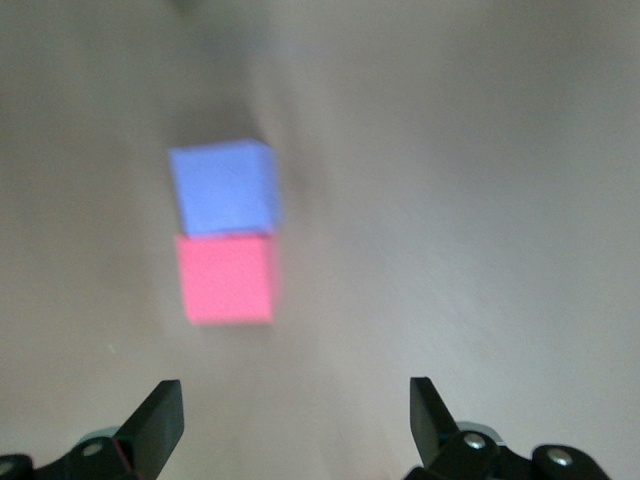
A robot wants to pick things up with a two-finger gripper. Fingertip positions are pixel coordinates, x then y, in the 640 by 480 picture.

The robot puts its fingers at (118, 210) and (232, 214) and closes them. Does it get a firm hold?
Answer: No

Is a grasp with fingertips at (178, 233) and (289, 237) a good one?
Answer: Yes

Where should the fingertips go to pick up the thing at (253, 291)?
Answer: [[177, 230], [290, 230]]

